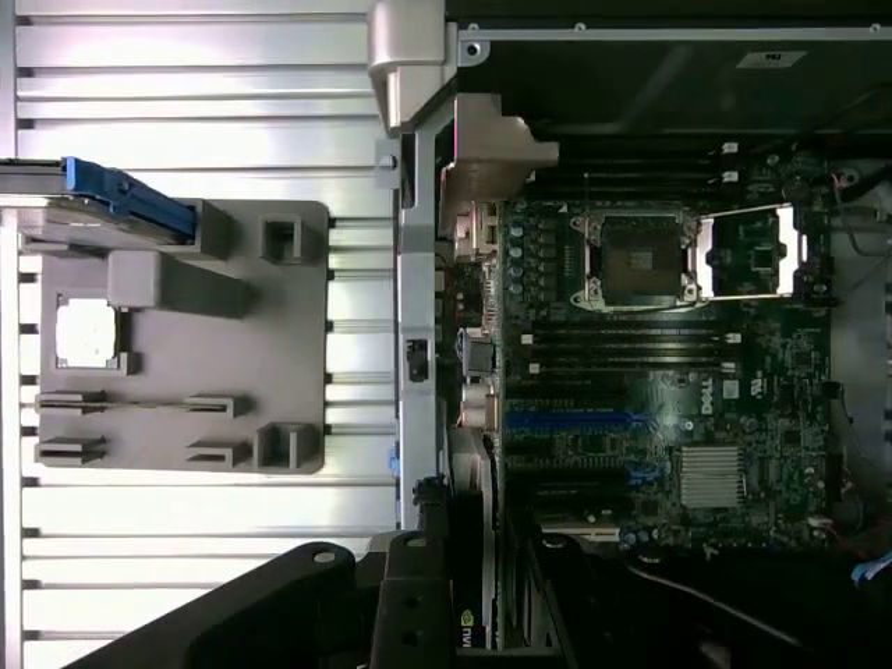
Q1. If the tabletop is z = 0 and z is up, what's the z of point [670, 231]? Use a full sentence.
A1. Point [670, 231] is 0.7 inches above the tabletop.

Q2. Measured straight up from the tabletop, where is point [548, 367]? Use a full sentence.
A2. Point [548, 367] is 0.8 inches above the tabletop.

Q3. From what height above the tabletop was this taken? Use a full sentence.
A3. The camera is 16.6 inches above the tabletop.

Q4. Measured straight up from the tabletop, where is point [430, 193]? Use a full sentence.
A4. Measured up from the tabletop, point [430, 193] is at 6.0 inches.

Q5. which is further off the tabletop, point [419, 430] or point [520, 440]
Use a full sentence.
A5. Of point [419, 430] and point [520, 440], point [419, 430] is higher.

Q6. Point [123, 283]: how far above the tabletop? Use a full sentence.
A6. Relative to the tabletop, the height of point [123, 283] is 5.7 inches.

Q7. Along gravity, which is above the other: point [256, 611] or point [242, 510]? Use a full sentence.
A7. The one that's higher is point [256, 611].

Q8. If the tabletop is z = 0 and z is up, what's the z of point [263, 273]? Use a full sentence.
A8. Relative to the tabletop, the height of point [263, 273] is 0.0 inches.

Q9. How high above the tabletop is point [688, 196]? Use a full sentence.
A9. Point [688, 196] is 0.7 inches above the tabletop.

